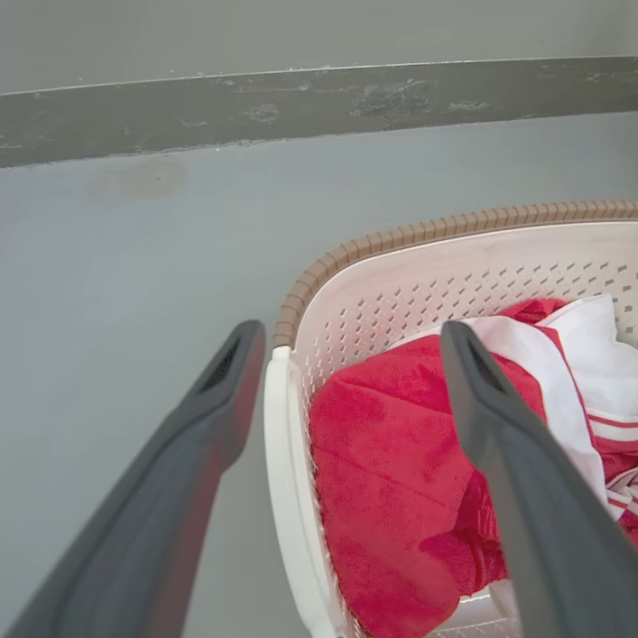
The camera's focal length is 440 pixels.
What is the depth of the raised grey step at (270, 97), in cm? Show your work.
Real span ≈ 6.8 cm
Edges: (268, 72), (274, 139)
Span in pixels = √((274 - 268)² + (139 - 72)²) = 67 px
Depth = focal length × real span / span in pixels = 440 × 6.8 / 67 = 44.7 cm
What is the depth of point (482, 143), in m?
0.489
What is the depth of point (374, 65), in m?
0.422
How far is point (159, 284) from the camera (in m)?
0.378
